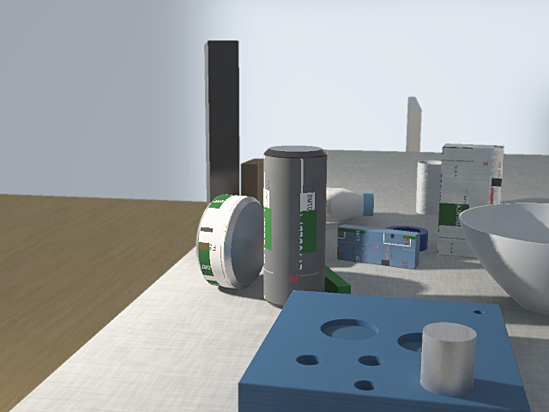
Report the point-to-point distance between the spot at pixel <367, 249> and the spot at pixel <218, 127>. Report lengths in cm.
19.8
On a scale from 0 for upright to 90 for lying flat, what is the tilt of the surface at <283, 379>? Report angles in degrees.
90
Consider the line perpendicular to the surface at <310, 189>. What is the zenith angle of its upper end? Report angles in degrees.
90
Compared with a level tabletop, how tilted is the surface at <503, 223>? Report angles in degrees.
63
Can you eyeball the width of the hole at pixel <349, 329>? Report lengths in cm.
4.0
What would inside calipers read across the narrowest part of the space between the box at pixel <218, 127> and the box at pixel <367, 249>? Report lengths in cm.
10.4
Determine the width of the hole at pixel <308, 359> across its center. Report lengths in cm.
1.6
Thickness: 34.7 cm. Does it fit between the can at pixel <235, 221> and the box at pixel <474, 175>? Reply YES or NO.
NO
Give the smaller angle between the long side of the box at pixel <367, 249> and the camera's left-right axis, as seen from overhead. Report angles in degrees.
27
